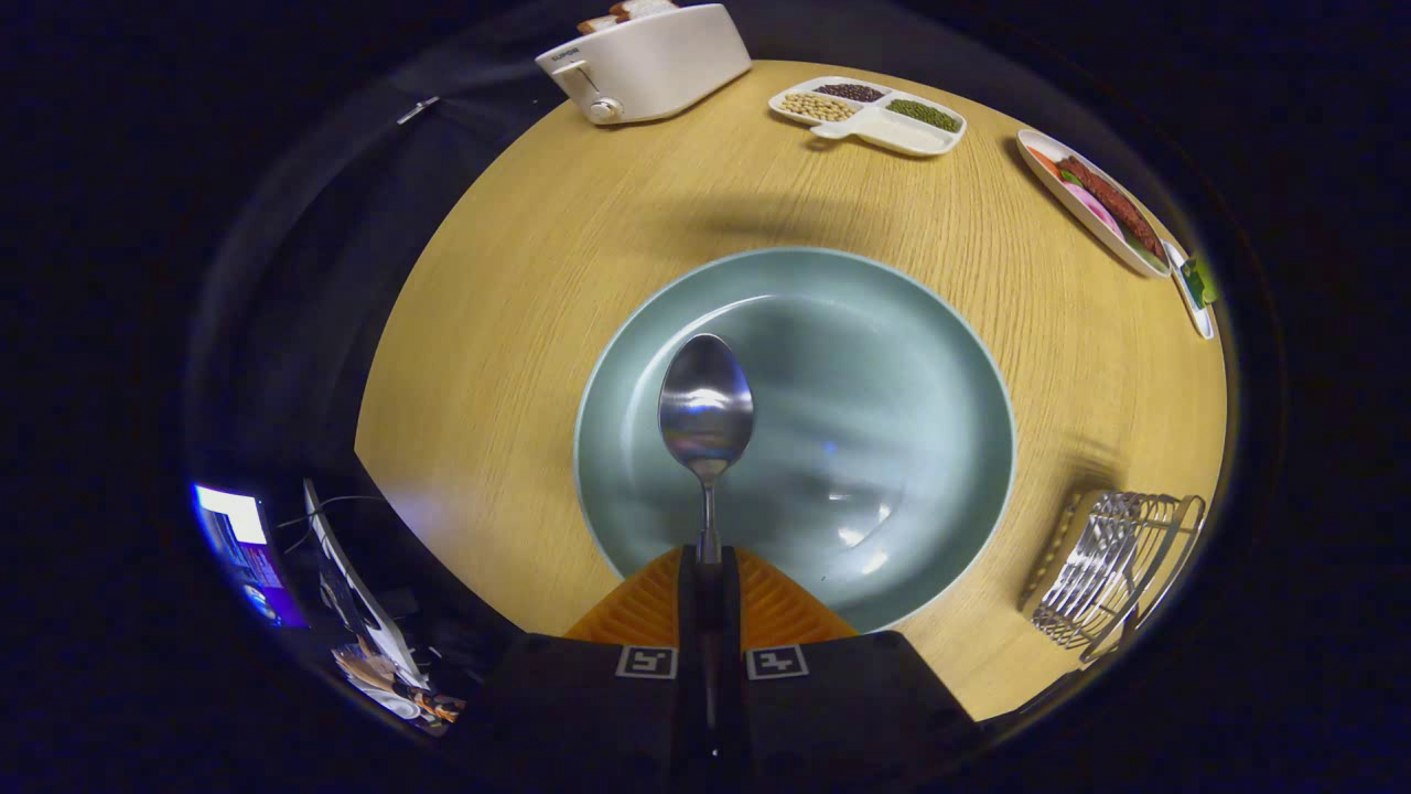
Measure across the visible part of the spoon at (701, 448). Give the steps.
Physical size ≈ 3.1 cm
Edge pixels: (667, 448), (744, 448)
Size in pixels = 744 - 667 = 77 px
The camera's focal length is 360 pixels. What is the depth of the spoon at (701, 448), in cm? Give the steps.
Depth = focal length * physical size / size in pixels = 360 * 3.1 / 77 = 14.5 cm
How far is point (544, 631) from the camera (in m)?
0.19
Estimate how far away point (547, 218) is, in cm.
24.7
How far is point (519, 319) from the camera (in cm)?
22.8
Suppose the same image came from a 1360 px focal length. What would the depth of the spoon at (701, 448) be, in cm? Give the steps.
Depth = focal length * physical size / size in pixels = 1360 * 3.1 / 77 = 54.8 cm
